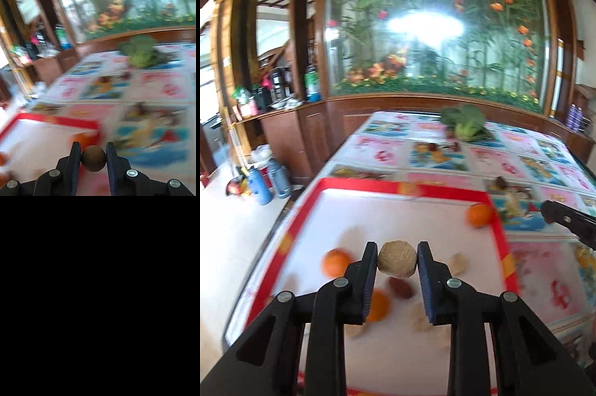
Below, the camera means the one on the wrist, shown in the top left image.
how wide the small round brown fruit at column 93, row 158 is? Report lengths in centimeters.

I'd put it at 2.1 cm.

